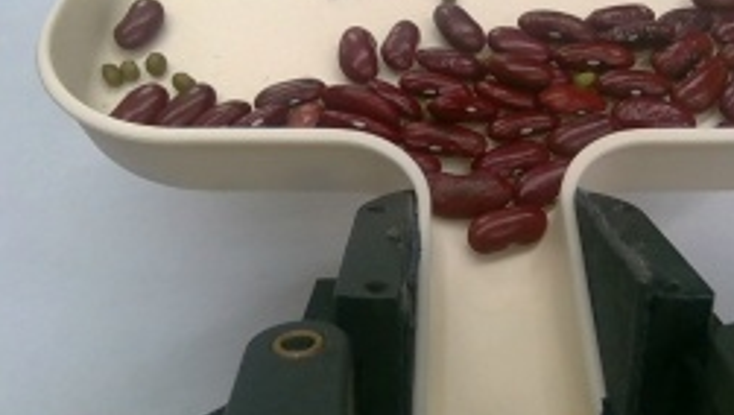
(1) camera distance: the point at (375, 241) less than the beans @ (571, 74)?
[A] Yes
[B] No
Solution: A
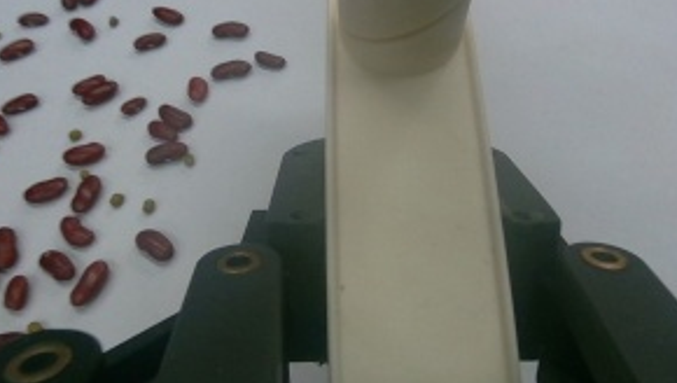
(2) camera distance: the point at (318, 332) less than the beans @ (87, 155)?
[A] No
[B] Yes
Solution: B
